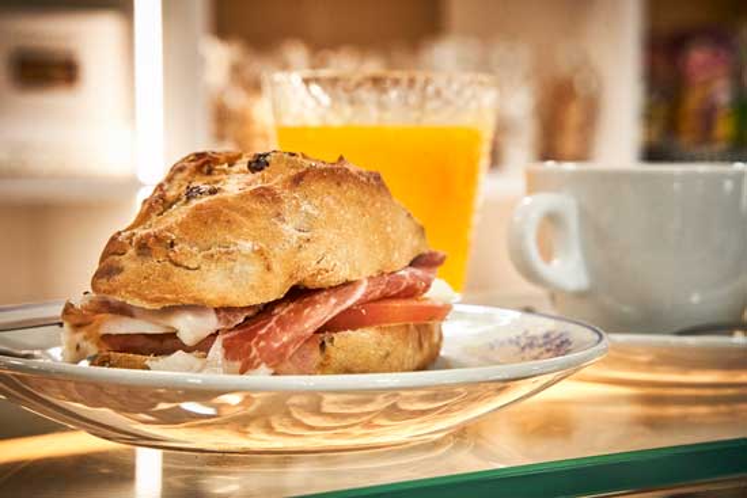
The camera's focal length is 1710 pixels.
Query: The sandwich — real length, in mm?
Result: Judging from the image, the sandwich is about 110 mm long.
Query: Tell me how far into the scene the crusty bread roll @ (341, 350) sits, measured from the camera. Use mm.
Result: The distance from the camera to the crusty bread roll @ (341, 350) is 497 mm.
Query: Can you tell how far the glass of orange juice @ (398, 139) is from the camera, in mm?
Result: The glass of orange juice @ (398, 139) appears at a camera distance of 730 mm.
